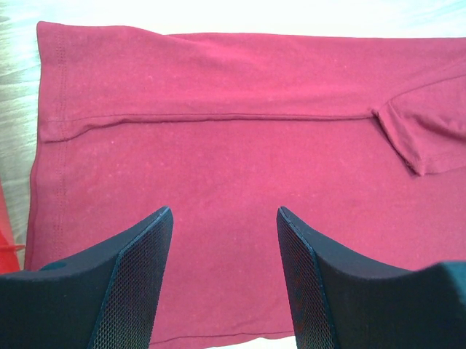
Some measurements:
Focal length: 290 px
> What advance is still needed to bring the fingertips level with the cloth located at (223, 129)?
17.6 cm
